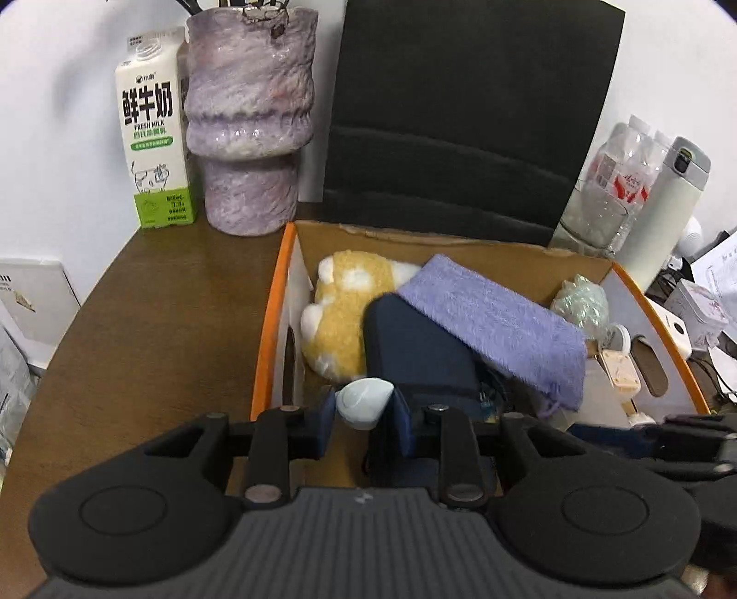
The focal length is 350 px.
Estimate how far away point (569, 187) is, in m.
0.30
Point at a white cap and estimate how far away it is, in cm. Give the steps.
Location: (362, 402)
Endpoints: (349, 424), (372, 377)
Span in the image = sqrt((372 - 349)^2 + (424 - 377)^2) = 52 px
Real span ≈ 2.4 cm
Depth = focal length * real span / span in the image = 350 * 2.4 / 52 = 16.2 cm
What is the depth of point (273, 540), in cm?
4.6
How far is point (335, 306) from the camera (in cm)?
21.7
